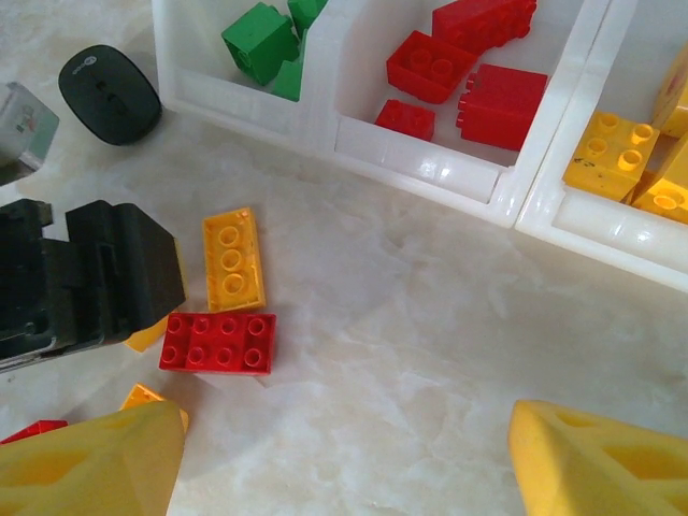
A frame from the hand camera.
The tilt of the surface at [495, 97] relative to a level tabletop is 4°.
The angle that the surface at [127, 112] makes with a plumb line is 66°.
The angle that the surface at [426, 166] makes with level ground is 45°.
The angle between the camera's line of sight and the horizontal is 66°.
